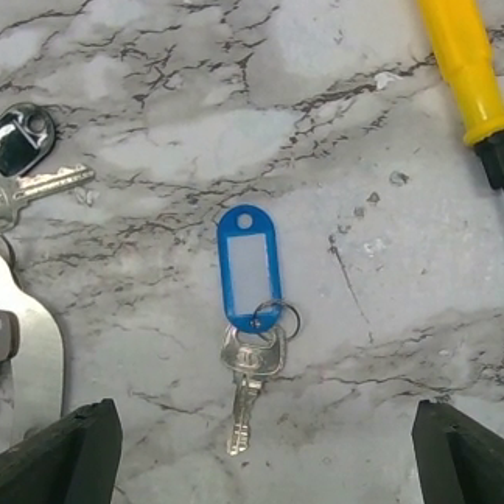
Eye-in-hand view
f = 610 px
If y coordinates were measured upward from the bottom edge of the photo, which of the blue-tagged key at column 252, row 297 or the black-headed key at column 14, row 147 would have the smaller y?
The blue-tagged key
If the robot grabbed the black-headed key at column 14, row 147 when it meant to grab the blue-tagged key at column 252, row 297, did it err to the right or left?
Left
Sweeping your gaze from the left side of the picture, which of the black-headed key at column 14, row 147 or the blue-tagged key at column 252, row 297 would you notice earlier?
The black-headed key
